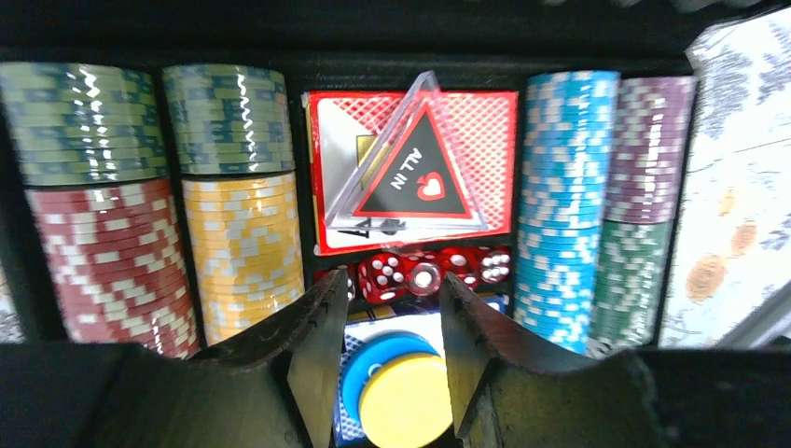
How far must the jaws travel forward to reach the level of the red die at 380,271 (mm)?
19
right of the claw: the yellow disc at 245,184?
No.
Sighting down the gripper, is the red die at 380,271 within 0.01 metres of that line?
No.
